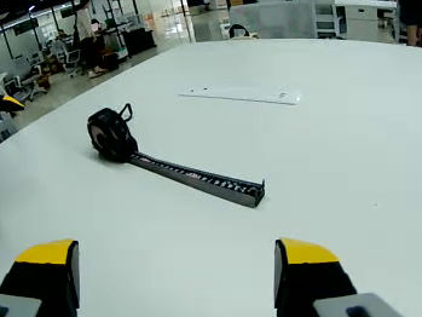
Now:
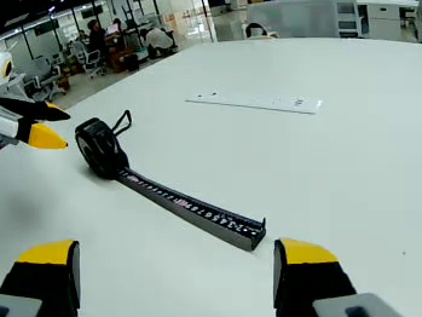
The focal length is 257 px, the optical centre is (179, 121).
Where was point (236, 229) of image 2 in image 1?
[241, 191]
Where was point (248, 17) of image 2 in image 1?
[229, 18]
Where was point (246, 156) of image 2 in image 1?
[240, 138]
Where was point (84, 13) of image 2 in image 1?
[63, 13]
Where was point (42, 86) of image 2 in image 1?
[23, 86]
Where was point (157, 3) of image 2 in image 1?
[136, 2]
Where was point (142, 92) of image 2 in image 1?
[133, 88]
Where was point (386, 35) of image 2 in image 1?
[363, 35]
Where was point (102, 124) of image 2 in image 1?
[114, 113]
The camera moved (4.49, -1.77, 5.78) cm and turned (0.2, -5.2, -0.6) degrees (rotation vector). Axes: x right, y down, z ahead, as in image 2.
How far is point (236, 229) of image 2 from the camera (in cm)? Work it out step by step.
Match in image 1: (241, 191)
Lens distortion: too large to triangulate
Depth ≈ 22.3 cm
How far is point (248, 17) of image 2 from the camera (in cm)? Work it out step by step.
Match in image 1: (229, 18)
Lens distortion: too large to triangulate
Depth ≈ 109.5 cm
